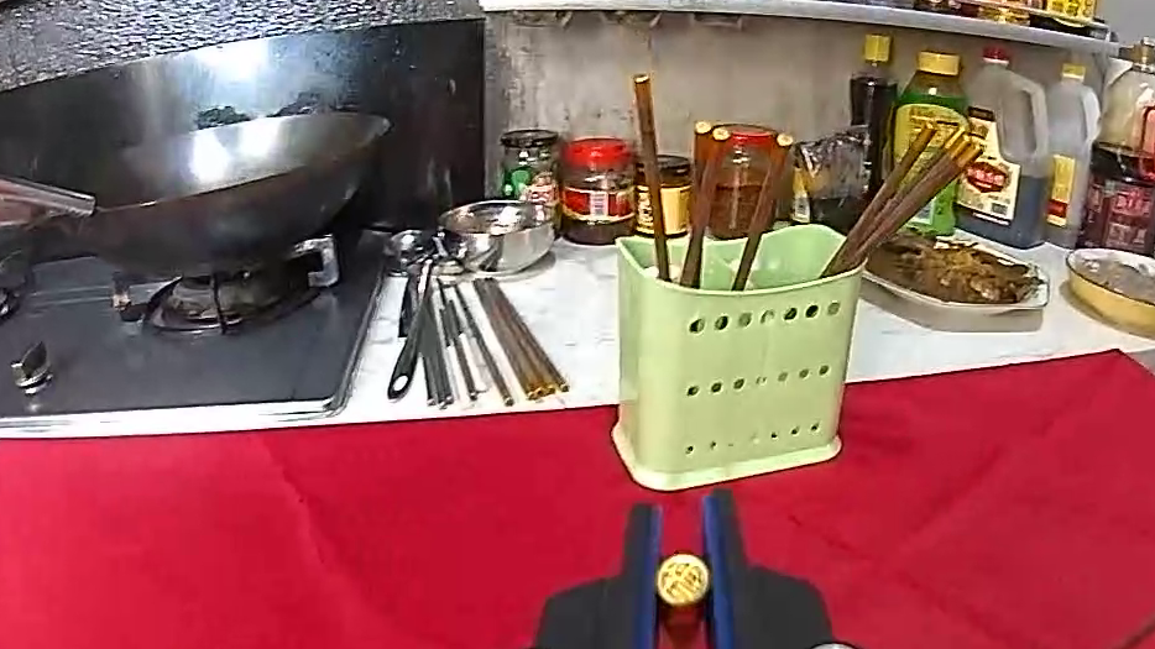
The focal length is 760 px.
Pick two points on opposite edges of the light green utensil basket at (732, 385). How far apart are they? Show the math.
Physical size ≈ 15.2 cm
Edge pixels: (736, 240), (736, 477)
Apparent size = 477 − 240 = 237 px
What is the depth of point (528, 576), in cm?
38.1
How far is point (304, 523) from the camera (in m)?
0.403
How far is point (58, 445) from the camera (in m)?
0.434
